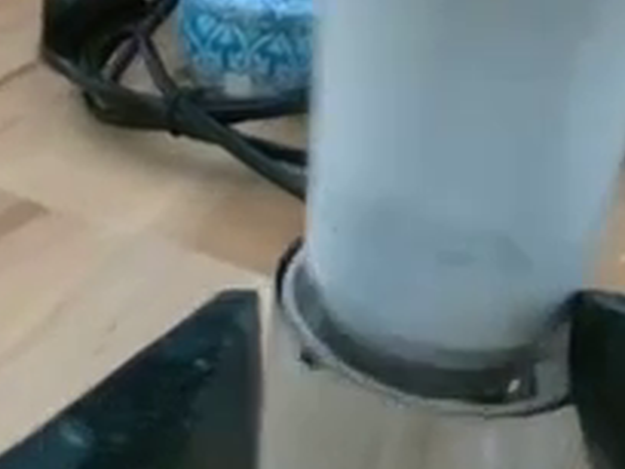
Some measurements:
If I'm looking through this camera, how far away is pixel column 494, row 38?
approximately 8.8 cm
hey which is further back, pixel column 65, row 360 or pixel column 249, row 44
pixel column 249, row 44
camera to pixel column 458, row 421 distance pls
approximately 10.9 cm
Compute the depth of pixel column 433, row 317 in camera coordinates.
approximately 10.8 cm
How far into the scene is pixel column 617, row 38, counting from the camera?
approximately 9.0 cm
